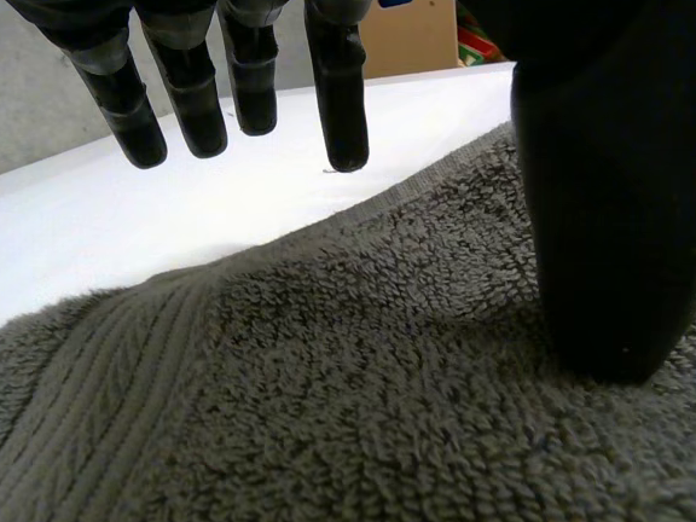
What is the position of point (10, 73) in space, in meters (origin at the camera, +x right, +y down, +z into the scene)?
(-0.405, -0.225, 0.566)

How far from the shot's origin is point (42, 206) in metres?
0.369

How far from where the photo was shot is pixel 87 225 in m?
0.300

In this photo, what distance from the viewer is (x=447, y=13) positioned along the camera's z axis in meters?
1.090

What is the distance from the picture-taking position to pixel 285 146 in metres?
0.384

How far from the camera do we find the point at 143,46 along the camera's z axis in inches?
28.61

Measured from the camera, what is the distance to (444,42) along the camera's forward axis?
1124 millimetres

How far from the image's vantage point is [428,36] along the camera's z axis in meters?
1.131

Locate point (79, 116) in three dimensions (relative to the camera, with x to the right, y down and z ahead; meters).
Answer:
(-0.367, -0.197, 0.644)

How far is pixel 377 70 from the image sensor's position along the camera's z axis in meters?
1.223

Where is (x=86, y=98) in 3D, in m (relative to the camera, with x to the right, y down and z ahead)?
(-0.360, -0.224, 0.651)

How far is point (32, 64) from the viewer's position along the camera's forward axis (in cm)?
58.6
